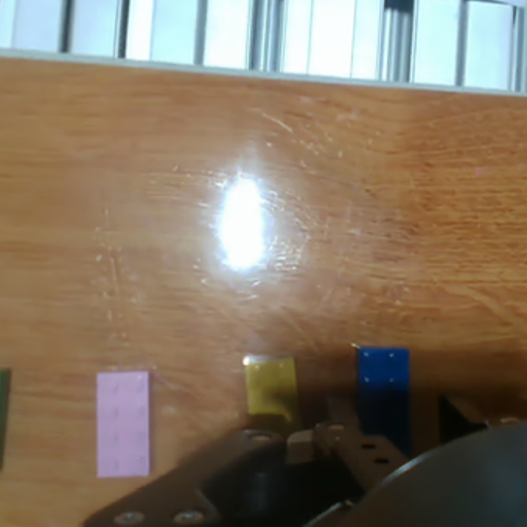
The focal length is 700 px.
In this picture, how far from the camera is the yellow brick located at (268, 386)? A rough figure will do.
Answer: 23 centimetres or so.
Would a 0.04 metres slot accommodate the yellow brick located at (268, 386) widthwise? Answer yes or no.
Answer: yes
